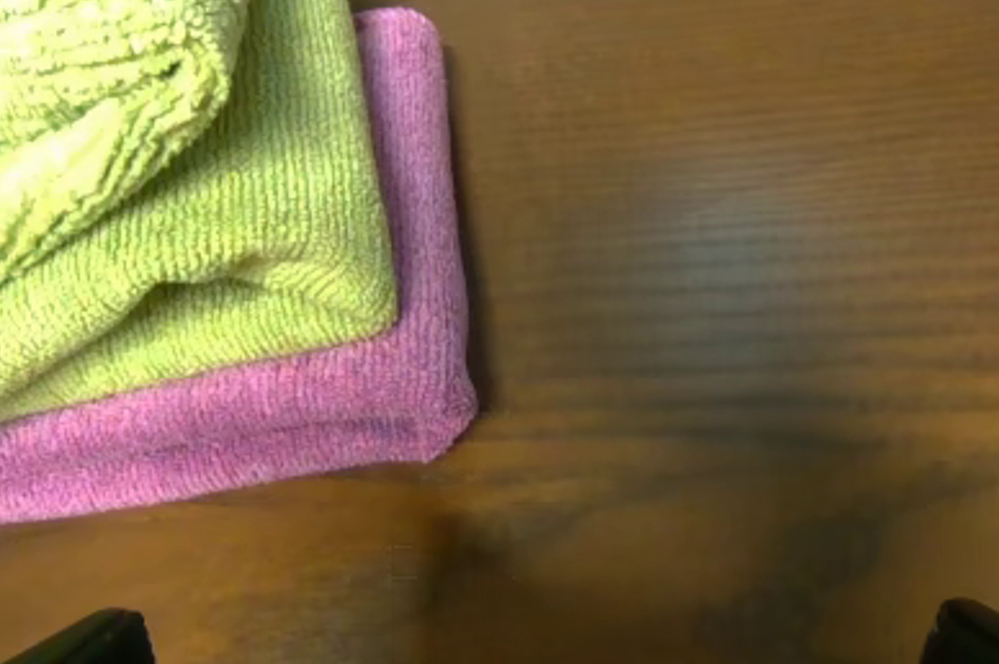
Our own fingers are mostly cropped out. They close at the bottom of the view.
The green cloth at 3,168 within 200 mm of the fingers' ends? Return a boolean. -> True
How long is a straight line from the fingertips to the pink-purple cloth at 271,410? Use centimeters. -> Approx. 9.2 cm.
